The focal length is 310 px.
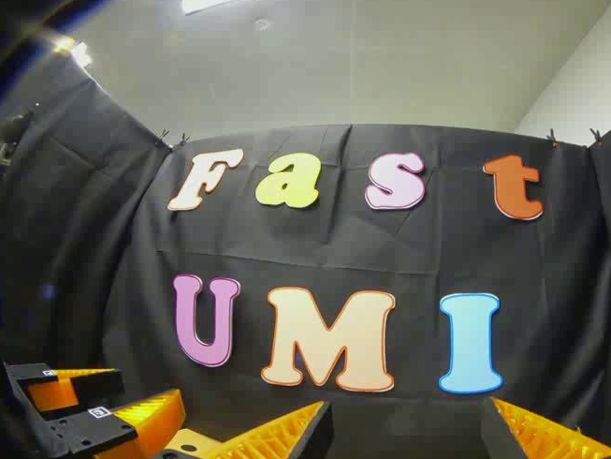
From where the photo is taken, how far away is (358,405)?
2.245 feet

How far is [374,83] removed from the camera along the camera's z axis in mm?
2268

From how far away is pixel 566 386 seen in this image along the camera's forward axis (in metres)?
0.479

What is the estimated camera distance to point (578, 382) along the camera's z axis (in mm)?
465

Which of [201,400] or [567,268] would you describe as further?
[201,400]

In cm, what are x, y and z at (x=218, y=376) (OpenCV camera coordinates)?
(-31.7, 49.5, 83.4)

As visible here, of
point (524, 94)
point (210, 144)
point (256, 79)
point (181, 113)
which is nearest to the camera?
point (210, 144)

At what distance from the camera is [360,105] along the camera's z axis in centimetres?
255.3

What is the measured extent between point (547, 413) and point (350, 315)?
2.246 ft

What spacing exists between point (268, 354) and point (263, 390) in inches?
4.99

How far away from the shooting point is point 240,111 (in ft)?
9.535

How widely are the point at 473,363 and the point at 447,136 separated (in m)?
0.914

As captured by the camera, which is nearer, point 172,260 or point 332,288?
point 332,288

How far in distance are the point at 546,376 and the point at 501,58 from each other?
90.57 inches

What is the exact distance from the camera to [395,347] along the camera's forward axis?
2.400ft

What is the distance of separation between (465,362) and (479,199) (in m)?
0.581

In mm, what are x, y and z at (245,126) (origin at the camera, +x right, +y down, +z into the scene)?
(-738, -1270, 3142)

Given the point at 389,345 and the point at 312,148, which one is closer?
the point at 389,345

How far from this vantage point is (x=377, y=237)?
90.4cm

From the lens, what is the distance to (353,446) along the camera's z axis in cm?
63.2

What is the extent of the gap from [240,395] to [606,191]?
1440 mm

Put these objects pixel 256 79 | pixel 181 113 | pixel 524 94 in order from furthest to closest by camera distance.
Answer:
pixel 181 113 > pixel 256 79 > pixel 524 94

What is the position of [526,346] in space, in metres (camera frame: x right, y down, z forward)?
(0.569, 0.349, 0.577)
